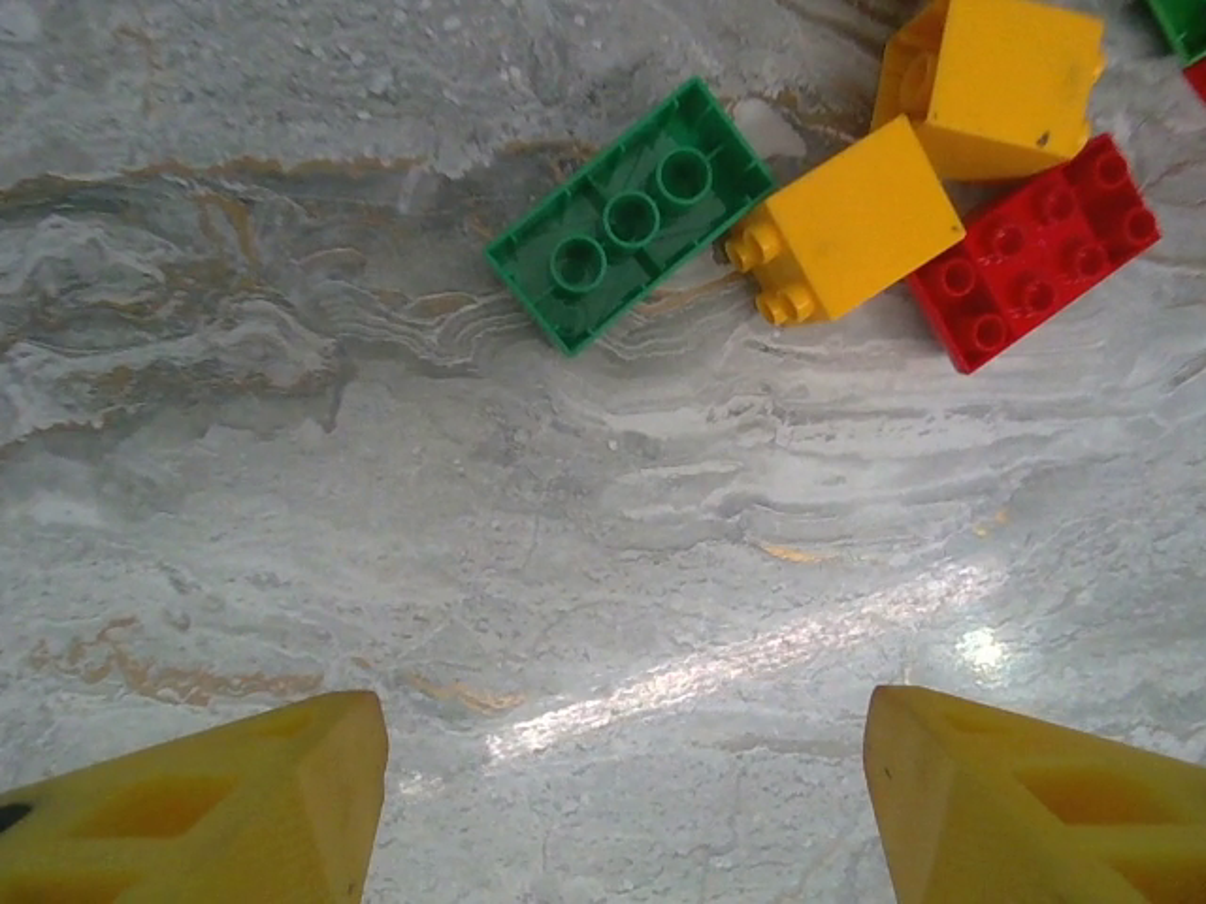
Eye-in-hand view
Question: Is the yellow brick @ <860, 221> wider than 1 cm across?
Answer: yes

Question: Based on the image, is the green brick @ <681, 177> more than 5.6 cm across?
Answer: no

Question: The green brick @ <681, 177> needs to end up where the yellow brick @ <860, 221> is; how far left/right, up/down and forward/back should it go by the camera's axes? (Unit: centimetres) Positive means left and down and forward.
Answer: -4.0, +1.3, -1.0

